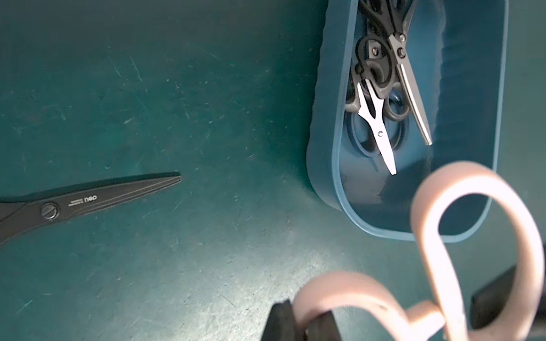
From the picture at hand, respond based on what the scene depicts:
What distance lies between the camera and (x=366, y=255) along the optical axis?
0.298 metres

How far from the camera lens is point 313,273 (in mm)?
280

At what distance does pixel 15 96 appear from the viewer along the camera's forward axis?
8.03 inches

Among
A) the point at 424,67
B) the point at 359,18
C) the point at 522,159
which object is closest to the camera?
the point at 359,18

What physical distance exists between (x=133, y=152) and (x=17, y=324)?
110 mm

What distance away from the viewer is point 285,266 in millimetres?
270

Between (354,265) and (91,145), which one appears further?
(354,265)

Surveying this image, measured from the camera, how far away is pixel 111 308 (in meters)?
0.229

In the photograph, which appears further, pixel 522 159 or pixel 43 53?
pixel 522 159

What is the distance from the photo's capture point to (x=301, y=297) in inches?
3.58

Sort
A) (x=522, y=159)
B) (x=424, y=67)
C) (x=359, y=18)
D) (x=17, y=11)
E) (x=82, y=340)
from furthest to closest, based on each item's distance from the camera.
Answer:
1. (x=522, y=159)
2. (x=424, y=67)
3. (x=359, y=18)
4. (x=82, y=340)
5. (x=17, y=11)

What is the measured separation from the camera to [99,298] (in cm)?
22.6

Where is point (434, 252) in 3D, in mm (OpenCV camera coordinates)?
(47, 22, 94)

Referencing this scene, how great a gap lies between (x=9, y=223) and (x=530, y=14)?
1.800ft

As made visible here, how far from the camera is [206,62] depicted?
0.240 meters

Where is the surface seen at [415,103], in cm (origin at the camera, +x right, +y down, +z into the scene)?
(12.6, -5.5, 27.5)

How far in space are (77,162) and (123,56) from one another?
0.070 metres

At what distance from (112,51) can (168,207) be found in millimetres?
103

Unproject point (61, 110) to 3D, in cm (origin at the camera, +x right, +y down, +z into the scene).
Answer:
(-12.8, -3.5, 21.2)

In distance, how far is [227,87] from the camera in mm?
246

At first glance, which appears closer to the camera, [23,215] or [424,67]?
[23,215]

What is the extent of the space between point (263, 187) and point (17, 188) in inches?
5.94

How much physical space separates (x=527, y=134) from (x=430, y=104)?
175mm
